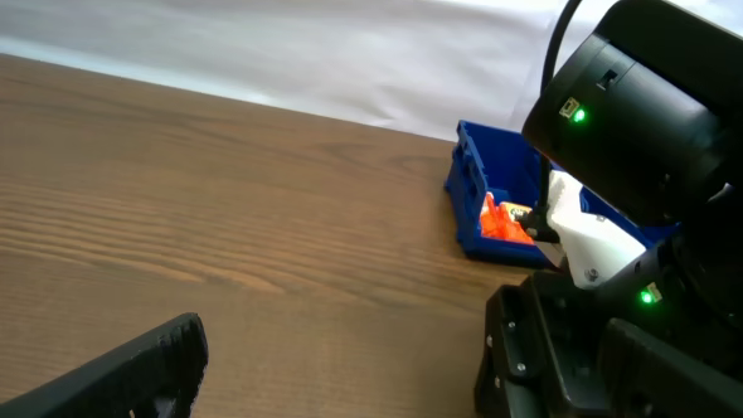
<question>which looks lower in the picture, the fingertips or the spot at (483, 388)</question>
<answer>The spot at (483, 388)</answer>
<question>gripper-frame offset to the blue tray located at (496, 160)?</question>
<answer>Right: 9.9 cm, down: 11.3 cm and forward: 39.7 cm</answer>
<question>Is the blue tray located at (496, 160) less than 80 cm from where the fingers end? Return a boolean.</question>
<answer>True</answer>
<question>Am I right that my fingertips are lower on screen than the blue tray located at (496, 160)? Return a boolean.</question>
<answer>True</answer>
